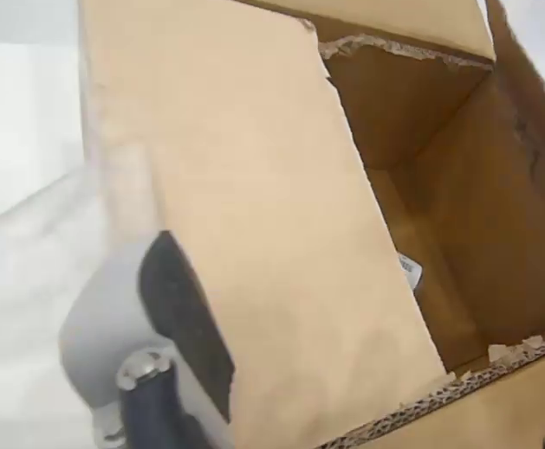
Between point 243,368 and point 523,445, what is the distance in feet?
0.399

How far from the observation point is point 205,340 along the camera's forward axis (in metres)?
0.105

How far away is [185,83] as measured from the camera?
0.644 ft

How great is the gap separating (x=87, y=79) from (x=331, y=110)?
0.107 metres

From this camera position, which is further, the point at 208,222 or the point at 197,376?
the point at 208,222

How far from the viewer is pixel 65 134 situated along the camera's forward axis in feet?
1.186

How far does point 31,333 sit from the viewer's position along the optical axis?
0.928 ft

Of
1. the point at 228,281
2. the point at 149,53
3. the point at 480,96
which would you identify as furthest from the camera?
the point at 480,96

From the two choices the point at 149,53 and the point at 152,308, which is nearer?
the point at 152,308

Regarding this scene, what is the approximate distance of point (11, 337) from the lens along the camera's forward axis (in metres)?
0.279

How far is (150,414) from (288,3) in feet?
0.791

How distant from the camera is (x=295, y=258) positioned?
0.171m

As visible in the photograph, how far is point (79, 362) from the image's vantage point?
0.088 m

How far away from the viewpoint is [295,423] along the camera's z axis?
0.469ft

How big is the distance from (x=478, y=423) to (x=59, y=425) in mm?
233

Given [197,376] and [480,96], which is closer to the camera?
[197,376]

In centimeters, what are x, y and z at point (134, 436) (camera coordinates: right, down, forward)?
(-2.3, 3.6, 7.5)

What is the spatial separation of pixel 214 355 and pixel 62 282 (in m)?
0.231

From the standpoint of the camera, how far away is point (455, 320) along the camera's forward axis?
0.362 m

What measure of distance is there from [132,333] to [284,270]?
0.285 feet

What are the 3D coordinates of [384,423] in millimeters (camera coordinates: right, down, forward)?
(41, 75, 147)

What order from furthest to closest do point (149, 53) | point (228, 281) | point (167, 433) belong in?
point (149, 53) > point (228, 281) > point (167, 433)

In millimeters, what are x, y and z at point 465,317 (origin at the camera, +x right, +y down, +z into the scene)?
(183, 90, 366)
